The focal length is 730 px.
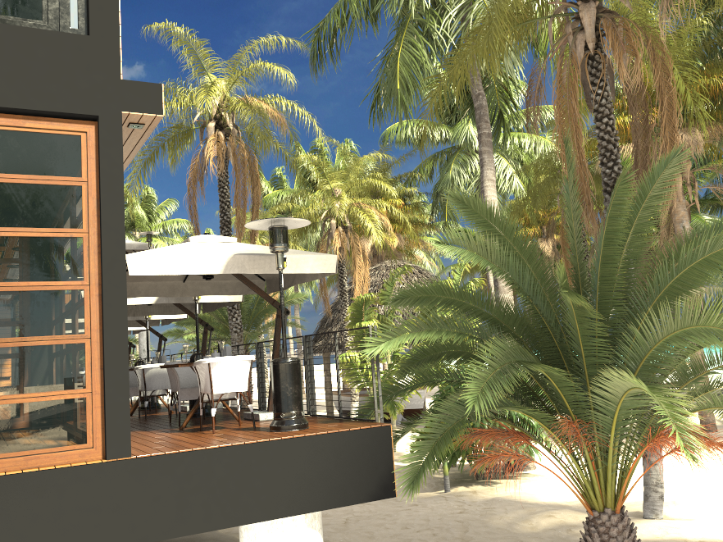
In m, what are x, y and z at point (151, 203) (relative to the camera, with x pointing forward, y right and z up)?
(52.88, -15.26, 4.89)

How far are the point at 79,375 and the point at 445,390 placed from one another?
9.29 m

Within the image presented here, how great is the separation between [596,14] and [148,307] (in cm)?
883

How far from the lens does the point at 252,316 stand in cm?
2405

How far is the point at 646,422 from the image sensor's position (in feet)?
25.1

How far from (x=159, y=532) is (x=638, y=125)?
29.0ft

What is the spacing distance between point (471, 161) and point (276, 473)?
85.4 ft

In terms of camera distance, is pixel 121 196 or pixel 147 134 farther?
pixel 147 134

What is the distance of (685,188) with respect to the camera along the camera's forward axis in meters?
31.9

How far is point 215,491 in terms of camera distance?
21.0 feet

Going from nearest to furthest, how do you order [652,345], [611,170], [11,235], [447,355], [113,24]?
[11,235]
[113,24]
[652,345]
[447,355]
[611,170]

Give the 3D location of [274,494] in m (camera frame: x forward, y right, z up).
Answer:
(6.64, -0.79, -2.03)

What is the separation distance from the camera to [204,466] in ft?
21.0

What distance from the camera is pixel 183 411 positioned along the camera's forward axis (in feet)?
39.0

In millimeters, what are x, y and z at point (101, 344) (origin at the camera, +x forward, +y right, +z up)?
(6182, -2197, -622)

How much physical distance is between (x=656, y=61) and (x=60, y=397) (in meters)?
8.28

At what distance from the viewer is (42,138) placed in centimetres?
620

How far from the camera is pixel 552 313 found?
27.1 feet

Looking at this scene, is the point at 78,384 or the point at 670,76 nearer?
the point at 78,384

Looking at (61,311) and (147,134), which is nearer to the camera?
(61,311)

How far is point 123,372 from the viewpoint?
6.17 metres

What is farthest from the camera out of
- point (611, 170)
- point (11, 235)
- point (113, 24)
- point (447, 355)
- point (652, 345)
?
point (611, 170)

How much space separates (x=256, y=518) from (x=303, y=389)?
43186mm
